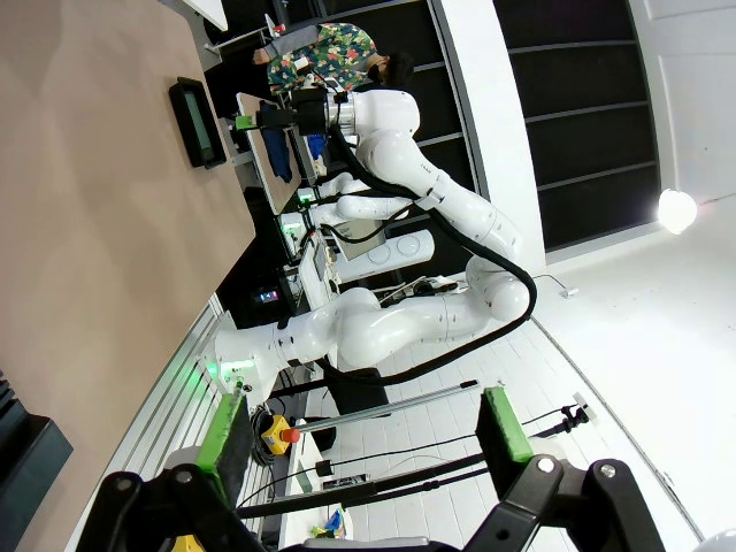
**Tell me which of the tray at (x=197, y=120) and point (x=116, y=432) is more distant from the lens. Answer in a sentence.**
Ranking the tray at (x=197, y=120) and point (x=116, y=432) by depth, the farther comes out as the tray at (x=197, y=120).

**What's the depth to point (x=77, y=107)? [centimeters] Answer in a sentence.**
The depth of point (x=77, y=107) is 37 cm.

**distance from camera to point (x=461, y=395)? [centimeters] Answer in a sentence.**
Along the camera's viewing axis, point (x=461, y=395) is 364 cm out.

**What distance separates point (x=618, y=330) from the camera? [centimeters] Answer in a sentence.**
From where the picture was taken, point (x=618, y=330) is about 356 cm away.

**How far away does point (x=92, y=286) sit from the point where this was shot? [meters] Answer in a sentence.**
The estimated depth of point (x=92, y=286) from the camera is 0.36 m.

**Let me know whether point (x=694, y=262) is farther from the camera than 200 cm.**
Yes.

